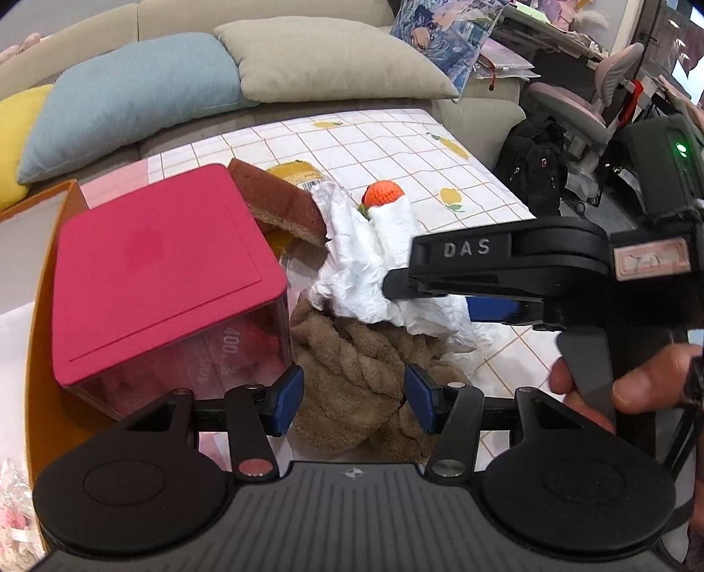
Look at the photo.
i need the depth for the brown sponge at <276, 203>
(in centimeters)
22.7

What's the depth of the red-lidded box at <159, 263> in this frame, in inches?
5.3

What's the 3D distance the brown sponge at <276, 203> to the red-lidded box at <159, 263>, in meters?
0.112

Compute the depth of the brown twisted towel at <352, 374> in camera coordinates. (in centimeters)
18.1

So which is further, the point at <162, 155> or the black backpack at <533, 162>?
black backpack at <533, 162>

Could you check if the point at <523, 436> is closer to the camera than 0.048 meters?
no

